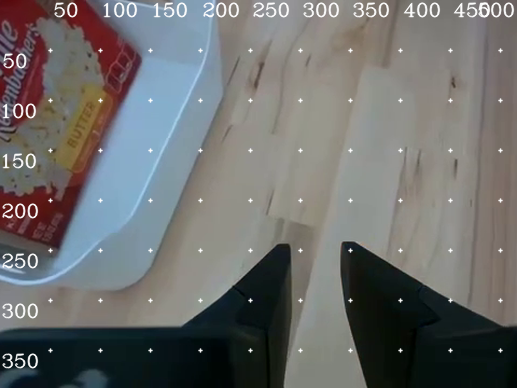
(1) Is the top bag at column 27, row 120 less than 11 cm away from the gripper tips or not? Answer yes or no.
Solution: no
